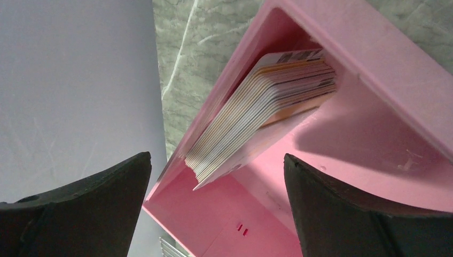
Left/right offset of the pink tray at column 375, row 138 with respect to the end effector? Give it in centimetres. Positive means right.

+9.0

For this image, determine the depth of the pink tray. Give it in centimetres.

12.8

